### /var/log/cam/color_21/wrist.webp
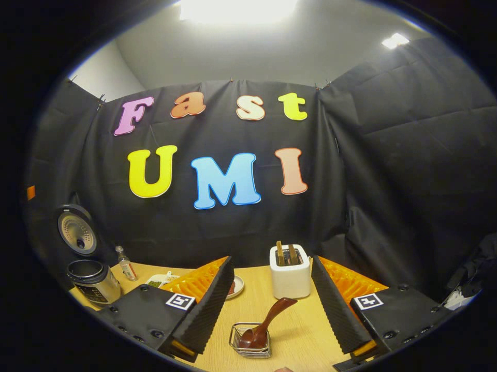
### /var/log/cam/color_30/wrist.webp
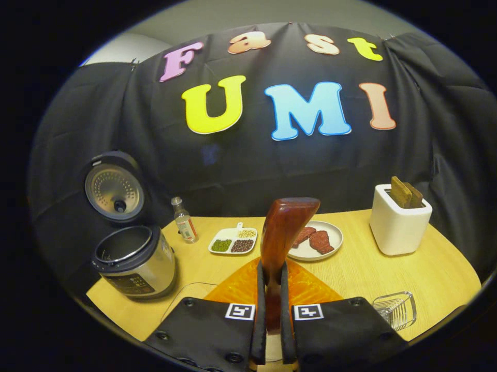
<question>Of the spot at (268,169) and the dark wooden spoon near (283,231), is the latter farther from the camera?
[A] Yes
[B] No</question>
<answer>B</answer>
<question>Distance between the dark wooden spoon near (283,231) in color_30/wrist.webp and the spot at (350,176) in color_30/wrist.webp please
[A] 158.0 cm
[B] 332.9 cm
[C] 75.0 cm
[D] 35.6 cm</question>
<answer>C</answer>
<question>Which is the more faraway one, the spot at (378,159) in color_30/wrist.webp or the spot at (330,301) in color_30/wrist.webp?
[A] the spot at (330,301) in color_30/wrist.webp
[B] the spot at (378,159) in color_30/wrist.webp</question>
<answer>B</answer>
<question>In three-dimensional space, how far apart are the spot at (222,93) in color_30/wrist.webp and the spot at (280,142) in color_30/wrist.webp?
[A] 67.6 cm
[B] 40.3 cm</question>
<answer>B</answer>
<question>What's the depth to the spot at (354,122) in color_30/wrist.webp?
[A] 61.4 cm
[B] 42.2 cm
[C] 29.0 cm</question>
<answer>A</answer>
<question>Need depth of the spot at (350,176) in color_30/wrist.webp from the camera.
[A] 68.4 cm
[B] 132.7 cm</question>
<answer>A</answer>
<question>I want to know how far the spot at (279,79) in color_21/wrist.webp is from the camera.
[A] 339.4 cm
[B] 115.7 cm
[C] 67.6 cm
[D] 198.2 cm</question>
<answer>B</answer>
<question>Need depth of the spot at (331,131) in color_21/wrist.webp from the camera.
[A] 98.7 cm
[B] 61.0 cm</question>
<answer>A</answer>
